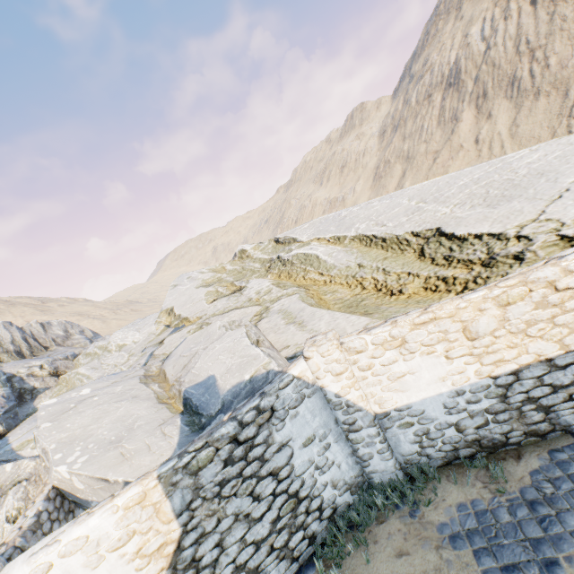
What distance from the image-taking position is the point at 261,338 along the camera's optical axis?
751 centimetres

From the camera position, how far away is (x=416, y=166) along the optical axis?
4456cm

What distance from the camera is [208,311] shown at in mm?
12297

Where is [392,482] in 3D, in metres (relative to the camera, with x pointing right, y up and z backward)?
(2.03, -3.78, -5.54)

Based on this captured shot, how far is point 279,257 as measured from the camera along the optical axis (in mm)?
12773

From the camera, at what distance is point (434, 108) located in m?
46.9

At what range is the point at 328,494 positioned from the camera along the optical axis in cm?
545

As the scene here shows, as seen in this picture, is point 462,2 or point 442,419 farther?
point 462,2

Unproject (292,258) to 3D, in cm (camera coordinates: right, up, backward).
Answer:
(24, 119, -1205)

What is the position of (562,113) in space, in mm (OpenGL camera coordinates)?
(26171, 16468, -27234)

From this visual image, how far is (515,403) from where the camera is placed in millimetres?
5047

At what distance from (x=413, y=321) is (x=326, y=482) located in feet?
11.4

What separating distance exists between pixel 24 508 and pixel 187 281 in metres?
11.4

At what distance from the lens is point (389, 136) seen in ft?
209

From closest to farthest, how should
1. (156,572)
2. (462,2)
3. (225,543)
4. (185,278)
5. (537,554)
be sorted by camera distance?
(537,554)
(156,572)
(225,543)
(185,278)
(462,2)

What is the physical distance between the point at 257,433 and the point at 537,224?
7758mm

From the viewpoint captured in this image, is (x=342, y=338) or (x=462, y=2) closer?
(x=342, y=338)

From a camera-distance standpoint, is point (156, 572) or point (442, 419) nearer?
point (156, 572)

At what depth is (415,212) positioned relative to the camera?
9.75 metres

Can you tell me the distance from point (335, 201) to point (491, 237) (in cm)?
6070

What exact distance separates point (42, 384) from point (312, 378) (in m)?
19.2

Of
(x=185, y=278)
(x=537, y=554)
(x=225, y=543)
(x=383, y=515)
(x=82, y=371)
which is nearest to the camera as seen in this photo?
(x=537, y=554)

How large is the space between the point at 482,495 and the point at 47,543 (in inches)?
258
